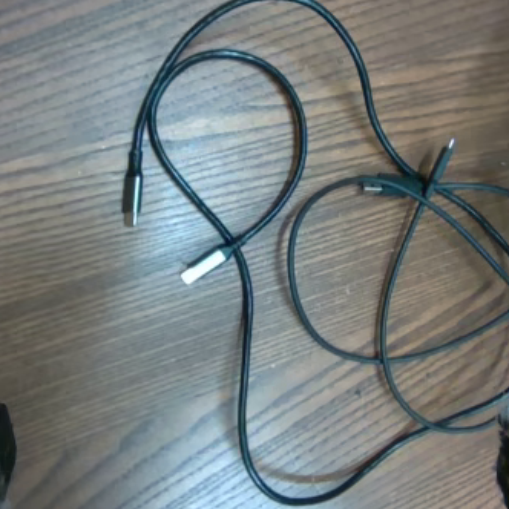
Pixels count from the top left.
Along the gripper's pointing direction, would the metal-tipped plug at (216, 256) lie beyond a 37 centimetres advance? Yes or no?

no

What's the lateral misalignment of the metal-tipped plug at (216, 256) relative to the jaws? Round it. Write numbers in words.

three centimetres left

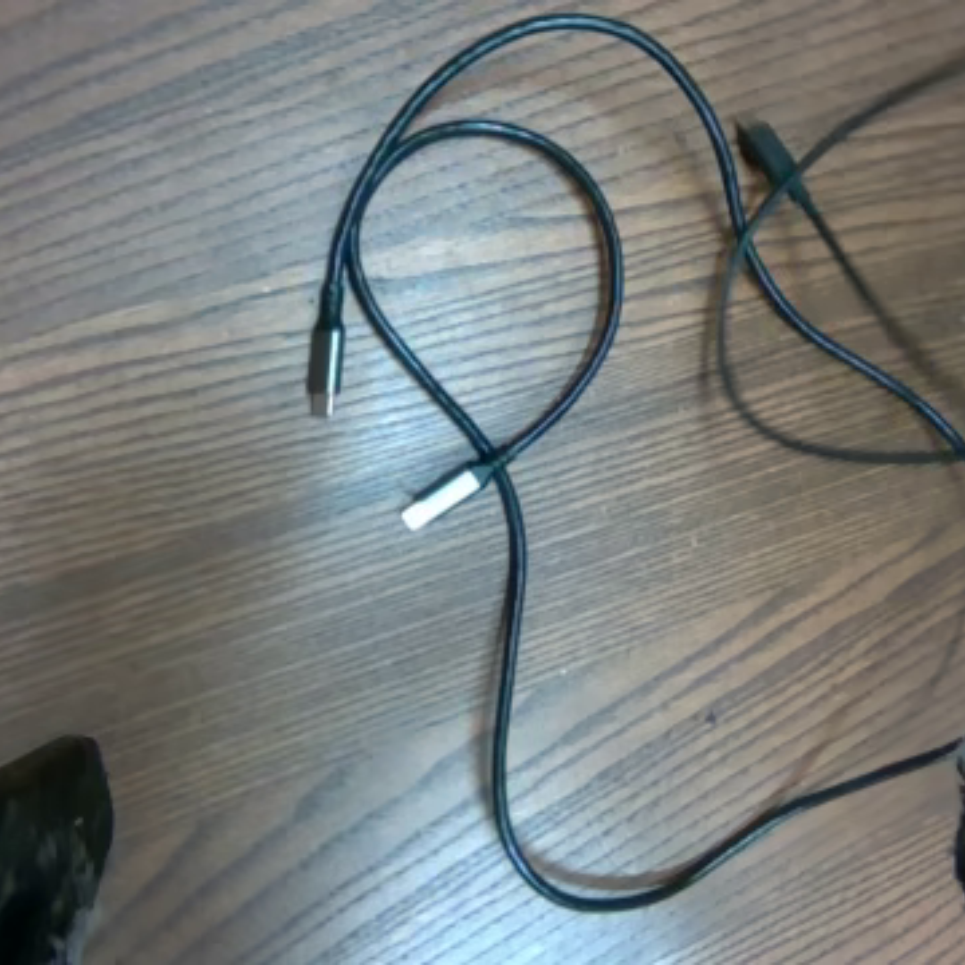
Along the gripper's pointing direction, would the metal-tipped plug at (451, 491) lie beyond a 40 centimetres advance? Yes or no?

no

What's the lateral misalignment of the metal-tipped plug at (451, 491) relative to the jaws? Round it. Write numbers in words.

three centimetres left

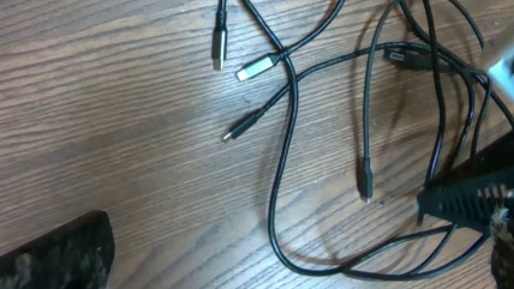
What's the lateral misalignment of the metal-tipped plug at (266, 61) relative to the jaws? Round it. Write numbers in words.

three centimetres left

